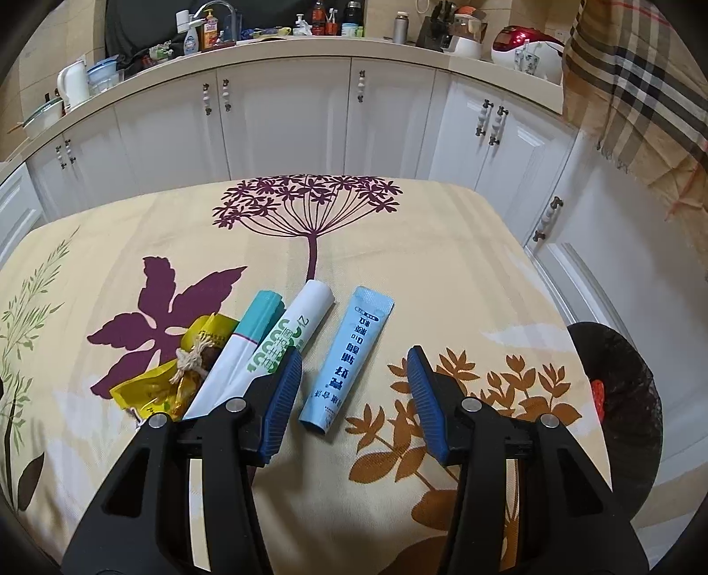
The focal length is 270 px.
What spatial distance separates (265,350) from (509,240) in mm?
210

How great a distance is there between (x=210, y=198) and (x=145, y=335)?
0.149 meters

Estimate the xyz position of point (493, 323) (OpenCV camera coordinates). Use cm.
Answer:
(8.6, 2.4, 15.4)

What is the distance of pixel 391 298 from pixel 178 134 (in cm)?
100.0

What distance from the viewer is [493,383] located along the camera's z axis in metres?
0.128

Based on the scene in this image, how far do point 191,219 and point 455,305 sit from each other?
0.224 meters

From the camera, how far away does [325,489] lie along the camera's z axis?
0.093m

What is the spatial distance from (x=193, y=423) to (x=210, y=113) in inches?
38.55

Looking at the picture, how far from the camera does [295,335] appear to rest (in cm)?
13.0

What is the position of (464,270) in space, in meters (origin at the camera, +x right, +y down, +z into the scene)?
(0.077, -0.010, 0.182)

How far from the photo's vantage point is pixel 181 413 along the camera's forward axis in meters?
0.095

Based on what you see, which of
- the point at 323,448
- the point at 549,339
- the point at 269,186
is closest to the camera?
the point at 323,448

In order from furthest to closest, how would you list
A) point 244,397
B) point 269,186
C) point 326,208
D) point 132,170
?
point 132,170
point 269,186
point 326,208
point 244,397

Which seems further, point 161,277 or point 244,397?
point 161,277

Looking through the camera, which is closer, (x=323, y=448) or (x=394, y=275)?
(x=323, y=448)

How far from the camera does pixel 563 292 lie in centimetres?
45.6

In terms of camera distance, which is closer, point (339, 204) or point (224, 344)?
point (224, 344)

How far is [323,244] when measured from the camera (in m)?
0.191

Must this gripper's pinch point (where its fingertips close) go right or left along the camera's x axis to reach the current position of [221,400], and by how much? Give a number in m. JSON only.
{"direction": "left", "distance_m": 0.061}

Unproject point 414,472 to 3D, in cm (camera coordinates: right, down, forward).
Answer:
(2.6, 8.4, 9.9)

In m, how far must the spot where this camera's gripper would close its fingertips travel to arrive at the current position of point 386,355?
0.018

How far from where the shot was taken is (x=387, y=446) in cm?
10.7

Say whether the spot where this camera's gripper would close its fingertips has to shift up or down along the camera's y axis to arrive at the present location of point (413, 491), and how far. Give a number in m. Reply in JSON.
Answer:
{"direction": "down", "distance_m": 0.054}

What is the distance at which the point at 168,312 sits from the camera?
5.69 inches

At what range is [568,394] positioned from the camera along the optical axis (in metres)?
0.120

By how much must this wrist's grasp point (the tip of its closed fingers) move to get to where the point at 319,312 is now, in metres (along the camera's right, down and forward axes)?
(-0.020, -0.022, 0.013)

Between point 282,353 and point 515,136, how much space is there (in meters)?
0.709
